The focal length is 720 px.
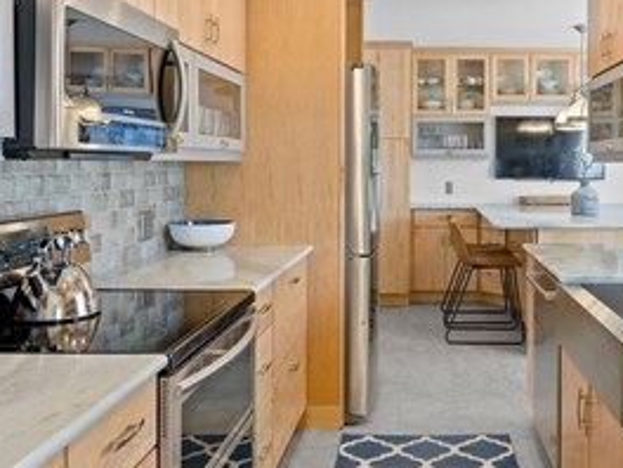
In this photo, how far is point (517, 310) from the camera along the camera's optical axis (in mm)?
5617

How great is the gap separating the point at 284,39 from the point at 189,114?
965mm

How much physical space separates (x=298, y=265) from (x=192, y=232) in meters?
0.50

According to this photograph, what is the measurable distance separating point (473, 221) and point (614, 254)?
3.25 meters

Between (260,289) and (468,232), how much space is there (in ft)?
13.3

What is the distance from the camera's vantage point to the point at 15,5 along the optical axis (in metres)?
1.64

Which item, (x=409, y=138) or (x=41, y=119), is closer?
(x=41, y=119)

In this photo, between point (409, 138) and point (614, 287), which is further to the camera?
point (409, 138)

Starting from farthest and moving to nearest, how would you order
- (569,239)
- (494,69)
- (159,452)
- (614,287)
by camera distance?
1. (494,69)
2. (569,239)
3. (614,287)
4. (159,452)

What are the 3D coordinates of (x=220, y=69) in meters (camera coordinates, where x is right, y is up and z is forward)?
(-0.38, 0.72, 3.15)

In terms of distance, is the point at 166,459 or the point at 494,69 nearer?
the point at 166,459

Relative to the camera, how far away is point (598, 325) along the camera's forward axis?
1977 mm

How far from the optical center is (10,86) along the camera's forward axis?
5.29 ft

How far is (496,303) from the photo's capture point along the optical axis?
20.4 ft

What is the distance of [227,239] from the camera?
349cm

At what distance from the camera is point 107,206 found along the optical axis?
9.43 ft

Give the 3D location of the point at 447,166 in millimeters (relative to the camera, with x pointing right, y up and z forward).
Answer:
(1320, 653, 6767)

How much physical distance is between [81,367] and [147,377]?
0.43 ft

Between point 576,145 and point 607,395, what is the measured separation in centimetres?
482

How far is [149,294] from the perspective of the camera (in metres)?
2.32

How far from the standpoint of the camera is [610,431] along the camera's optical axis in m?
1.99

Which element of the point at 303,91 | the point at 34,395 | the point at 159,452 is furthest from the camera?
the point at 303,91

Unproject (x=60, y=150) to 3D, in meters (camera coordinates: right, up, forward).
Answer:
(-0.55, 0.20, 1.71)
